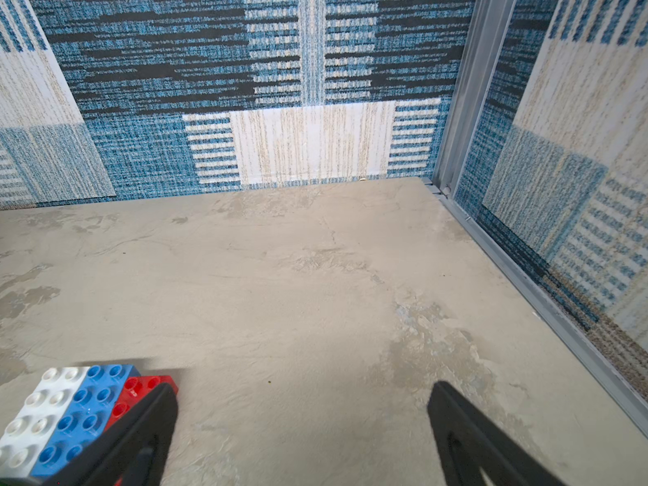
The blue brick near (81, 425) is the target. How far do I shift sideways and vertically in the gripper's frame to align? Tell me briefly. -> Go 5.6 inches to the left and 3.5 inches down.
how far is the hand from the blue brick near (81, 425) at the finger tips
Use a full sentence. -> Right now, the blue brick near (81, 425) is 6.9 inches from the gripper tips.
